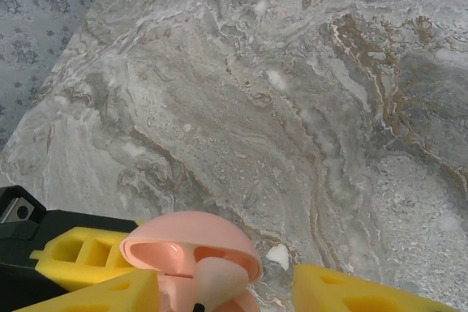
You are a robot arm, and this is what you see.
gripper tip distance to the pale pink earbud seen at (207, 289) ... 0.7 centimetres
